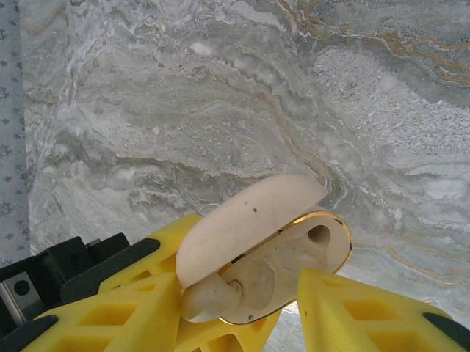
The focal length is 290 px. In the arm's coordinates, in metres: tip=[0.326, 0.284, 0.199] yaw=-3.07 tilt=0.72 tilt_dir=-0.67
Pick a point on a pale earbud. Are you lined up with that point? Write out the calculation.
Pale earbud: pixel (209, 300)
Where the gripper would land if lowered straight down: (239, 284)
Gap right in the picture ~ -0.005 m
Gap up in the picture ~ -0.003 m
Picture right, in the arm's axes = (cos(yaw), sin(yaw)) = (cos(-3.07), sin(-3.07)) = (-0.997, -0.072)
Picture up, in the arm's axes = (-sin(yaw), cos(yaw)) = (0.072, -0.997)
Move = gap right * picture right + gap up * picture up = -0.005 * (-0.997, -0.072) + (-0.003) * (0.072, -0.997) = (0.005, 0.003) m
Target = tip + move = (0.326, 0.284) + (0.005, 0.003) = (0.331, 0.287) m
Distance to move = sqrt(0.005**2 + 0.003**2) = 0.006 m
Lined up (within 0.02 m)? 0.006 < 0.02, so yes
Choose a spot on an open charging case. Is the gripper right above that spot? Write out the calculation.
Open charging case: pixel (294, 252)
Where the gripper would land if lowered straight down: (239, 284)
Gap right in the picture ~ 0.013 m
Gap up in the picture ~ 0.009 m
Picture right, in the arm's axes = (cos(yaw), sin(yaw)) = (cos(-3.07), sin(-3.07)) = (-0.997, -0.072)
Picture up, in the arm's axes = (-sin(yaw), cos(yaw)) = (0.072, -0.997)
Move = gap right * picture right + gap up * picture up = 0.013 * (-0.997, -0.072) + 0.009 * (0.072, -0.997) = (-0.012, -0.010) m
Target = tip + move = (0.326, 0.284) + (-0.012, -0.010) = (0.314, 0.274) m
Distance to move = sqrt((-0.012)**2 + (-0.010)**2) = 0.016 m
Lined up (within 0.02 m)? 0.016 < 0.02, so yes
